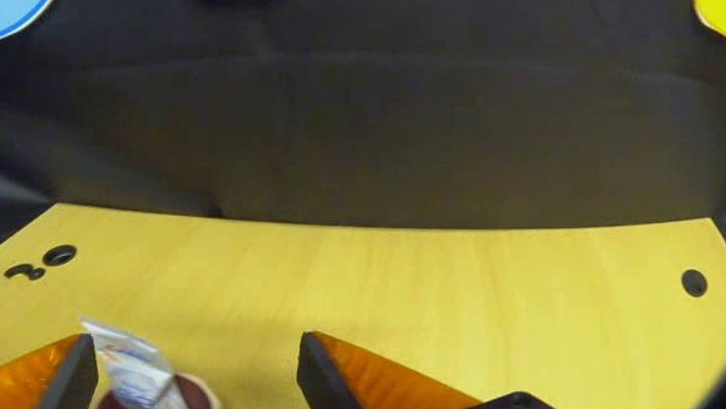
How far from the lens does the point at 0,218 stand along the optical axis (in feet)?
1.651

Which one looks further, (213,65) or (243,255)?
(243,255)

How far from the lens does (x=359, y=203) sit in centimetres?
48.0

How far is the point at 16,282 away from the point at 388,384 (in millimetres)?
490

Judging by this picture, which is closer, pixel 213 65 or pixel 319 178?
pixel 213 65

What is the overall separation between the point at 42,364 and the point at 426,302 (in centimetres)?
35.7

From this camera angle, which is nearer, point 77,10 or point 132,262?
point 77,10

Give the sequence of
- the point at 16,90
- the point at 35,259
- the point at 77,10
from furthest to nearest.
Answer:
the point at 35,259, the point at 16,90, the point at 77,10

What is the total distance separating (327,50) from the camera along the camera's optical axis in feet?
1.097

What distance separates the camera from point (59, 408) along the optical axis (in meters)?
0.077

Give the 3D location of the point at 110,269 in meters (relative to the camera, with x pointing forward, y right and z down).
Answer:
(0.404, -0.289, 0.095)

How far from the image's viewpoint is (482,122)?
388 millimetres

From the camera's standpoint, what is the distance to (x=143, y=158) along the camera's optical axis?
0.436 m

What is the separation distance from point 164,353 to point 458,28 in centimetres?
41.9

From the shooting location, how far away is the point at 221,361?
0.324 metres

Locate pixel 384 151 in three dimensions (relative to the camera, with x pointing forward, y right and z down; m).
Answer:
(0.419, 0.024, -0.061)

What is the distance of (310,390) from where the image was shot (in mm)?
136

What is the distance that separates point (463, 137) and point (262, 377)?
31.4 centimetres

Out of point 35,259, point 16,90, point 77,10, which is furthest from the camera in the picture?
point 35,259

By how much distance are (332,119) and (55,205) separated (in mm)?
496

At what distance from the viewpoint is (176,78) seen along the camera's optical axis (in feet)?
1.151

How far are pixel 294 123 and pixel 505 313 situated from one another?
1.015ft

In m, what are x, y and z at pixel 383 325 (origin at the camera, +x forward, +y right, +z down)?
(0.380, 0.028, 0.130)
